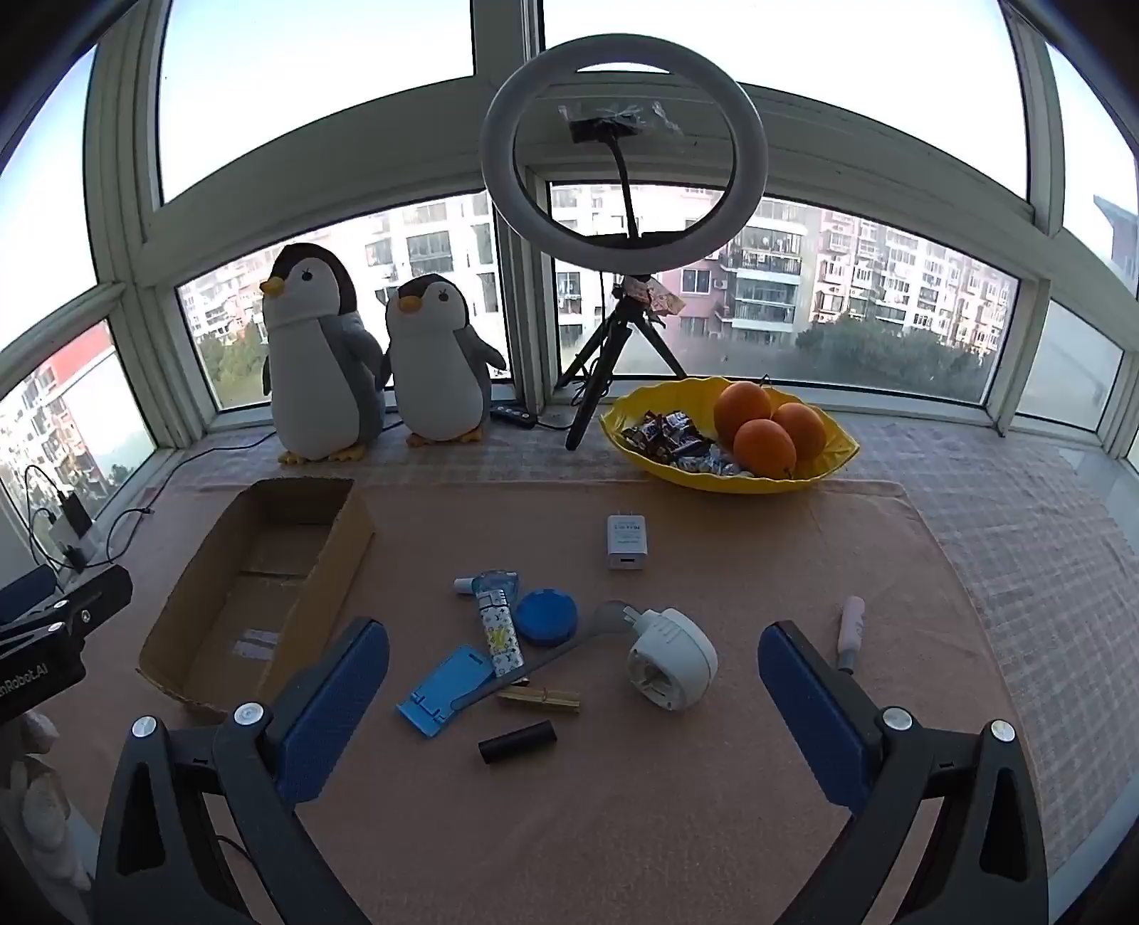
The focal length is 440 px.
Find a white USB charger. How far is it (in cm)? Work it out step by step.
Pixel: (626, 528)
Edge pixels: (627, 515), (627, 569)
Apparent span = 569 − 515 = 54 px
Real span ≈ 5.0 cm
Depth = focal length × real span ÷ apparent span = 440 × 5.0 ÷ 54 = 40.7 cm
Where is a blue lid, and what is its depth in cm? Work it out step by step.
Pixel: (543, 615)
Edge pixels: (513, 617), (576, 617)
Apparent span = 576 − 513 = 63 px
Real span ≈ 5.0 cm
Depth = focal length × real span ÷ apparent span = 440 × 5.0 ÷ 63 = 34.9 cm
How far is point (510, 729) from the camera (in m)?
0.274
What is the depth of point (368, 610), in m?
0.354
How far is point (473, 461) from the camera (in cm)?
52.2
